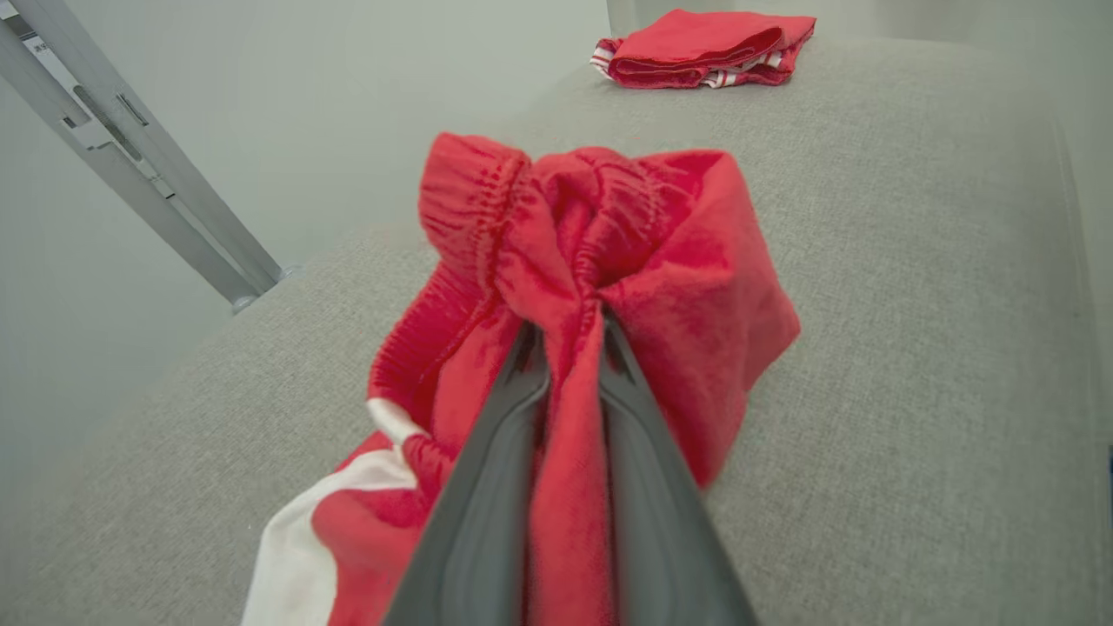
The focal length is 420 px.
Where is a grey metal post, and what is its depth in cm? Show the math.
Position in the image: (138, 148)
Endpoints: (98, 175), (160, 124)
Size in pixels = sqrt((160 - 98)**2 + (175 - 124)**2) = 80 px
Physical size ~ 8.7 cm
Distance from the camera = focal length * physical size / size in pixels = 420 * 8.7 / 80 = 45.7 cm
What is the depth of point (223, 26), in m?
0.480
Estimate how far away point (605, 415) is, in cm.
7.5
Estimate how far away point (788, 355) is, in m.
0.184
